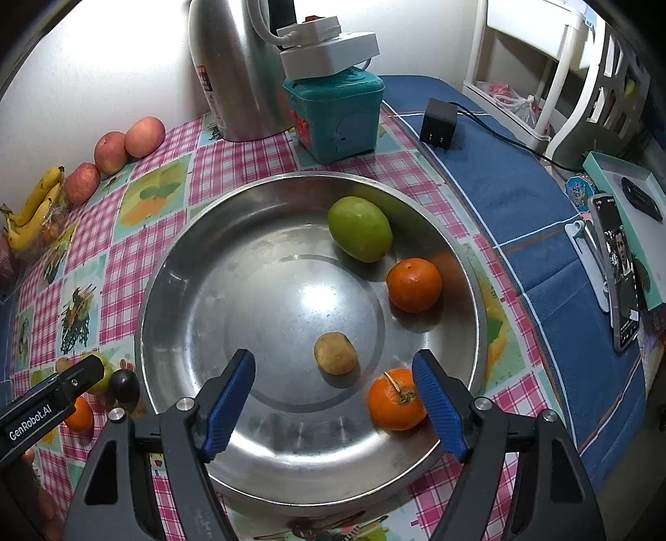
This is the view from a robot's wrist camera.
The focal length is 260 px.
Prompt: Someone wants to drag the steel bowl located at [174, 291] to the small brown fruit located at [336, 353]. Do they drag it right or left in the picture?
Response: Right.

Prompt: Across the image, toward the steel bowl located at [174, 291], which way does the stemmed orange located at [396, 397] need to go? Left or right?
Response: Left.

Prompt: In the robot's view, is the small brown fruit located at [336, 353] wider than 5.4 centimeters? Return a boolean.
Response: False

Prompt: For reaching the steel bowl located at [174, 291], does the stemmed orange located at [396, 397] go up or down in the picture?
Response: Up.

